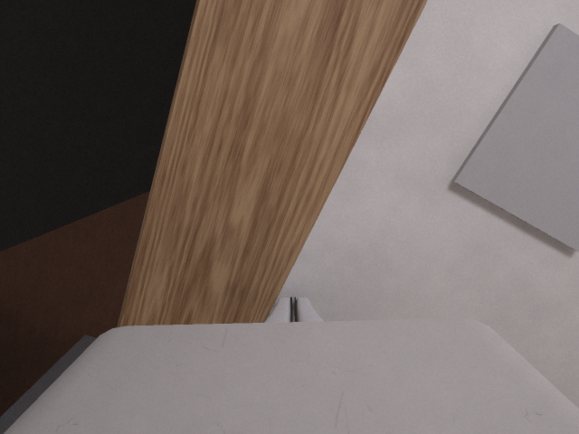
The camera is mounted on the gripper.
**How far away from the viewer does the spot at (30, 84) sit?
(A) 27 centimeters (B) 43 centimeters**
(A) 27 centimeters

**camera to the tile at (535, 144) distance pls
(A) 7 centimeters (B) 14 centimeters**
(B) 14 centimeters

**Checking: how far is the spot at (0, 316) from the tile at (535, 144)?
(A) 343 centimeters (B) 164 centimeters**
(B) 164 centimeters

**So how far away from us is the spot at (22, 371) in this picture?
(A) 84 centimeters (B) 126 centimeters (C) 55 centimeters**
(B) 126 centimeters

